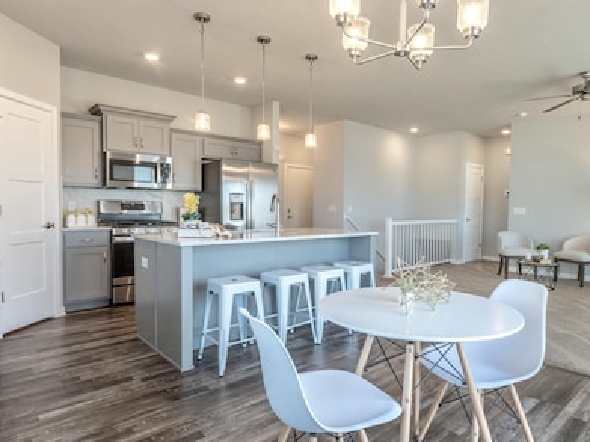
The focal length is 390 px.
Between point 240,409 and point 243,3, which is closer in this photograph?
point 240,409

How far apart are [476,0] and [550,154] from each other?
564 centimetres

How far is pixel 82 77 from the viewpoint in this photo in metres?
4.91

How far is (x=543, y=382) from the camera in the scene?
8.56 ft

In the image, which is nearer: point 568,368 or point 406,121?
point 568,368

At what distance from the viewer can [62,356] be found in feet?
10.5

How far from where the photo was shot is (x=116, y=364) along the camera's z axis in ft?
10.0

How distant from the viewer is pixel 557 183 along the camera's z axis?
248 inches

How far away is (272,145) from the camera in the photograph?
5.95 meters

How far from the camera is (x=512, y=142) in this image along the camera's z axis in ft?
22.3

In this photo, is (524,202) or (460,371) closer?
(460,371)

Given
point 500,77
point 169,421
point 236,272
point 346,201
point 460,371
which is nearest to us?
point 460,371

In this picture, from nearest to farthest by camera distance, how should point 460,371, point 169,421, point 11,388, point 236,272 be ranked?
point 460,371 < point 169,421 < point 11,388 < point 236,272

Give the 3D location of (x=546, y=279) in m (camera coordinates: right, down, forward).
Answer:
(4.12, 0.96, 5.95)

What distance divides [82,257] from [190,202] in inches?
80.6

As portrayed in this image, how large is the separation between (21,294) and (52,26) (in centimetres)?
247

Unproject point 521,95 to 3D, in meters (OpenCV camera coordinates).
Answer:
(3.15, -1.74, 5.09)

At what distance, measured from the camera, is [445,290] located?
1.79m

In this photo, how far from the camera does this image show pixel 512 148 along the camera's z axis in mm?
6788

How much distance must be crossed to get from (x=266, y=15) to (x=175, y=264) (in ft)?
6.99

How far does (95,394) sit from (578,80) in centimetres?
570

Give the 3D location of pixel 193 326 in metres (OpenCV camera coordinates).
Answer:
(-0.81, 0.87, 3.30)

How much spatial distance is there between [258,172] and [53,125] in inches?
95.5
